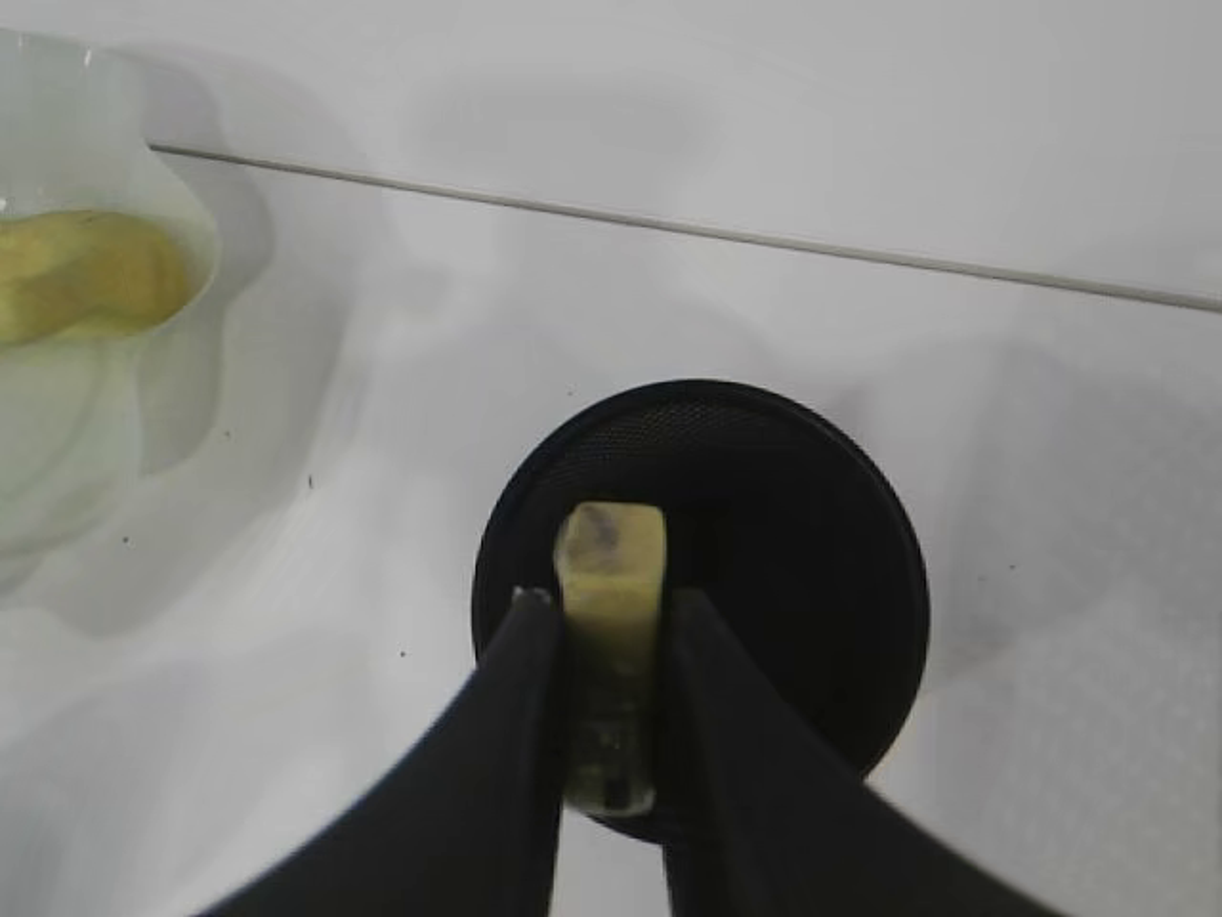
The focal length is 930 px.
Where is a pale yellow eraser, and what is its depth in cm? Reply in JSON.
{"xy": [613, 572], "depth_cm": 10.7}
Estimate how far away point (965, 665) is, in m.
0.256
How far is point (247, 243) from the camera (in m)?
0.331
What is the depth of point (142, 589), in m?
0.295
